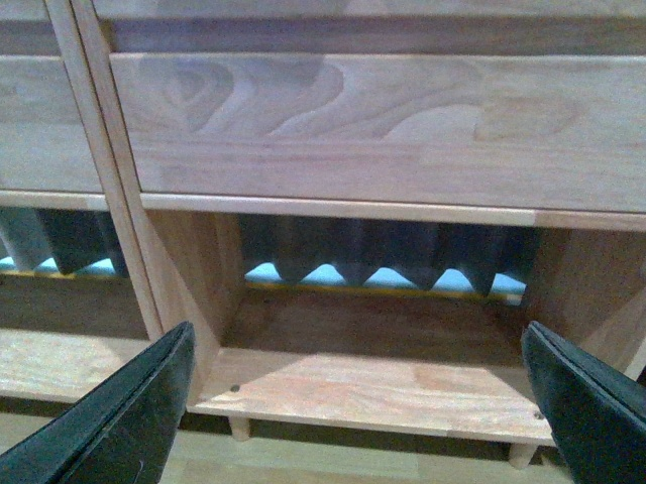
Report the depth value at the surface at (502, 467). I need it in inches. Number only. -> 27.0
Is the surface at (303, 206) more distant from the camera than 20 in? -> no
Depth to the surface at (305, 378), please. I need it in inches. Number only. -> 26.1
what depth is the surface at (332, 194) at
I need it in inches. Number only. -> 15.6
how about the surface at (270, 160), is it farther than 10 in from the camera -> yes
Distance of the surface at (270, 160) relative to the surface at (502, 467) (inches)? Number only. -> 25.9
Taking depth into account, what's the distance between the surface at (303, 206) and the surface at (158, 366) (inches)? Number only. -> 13.1
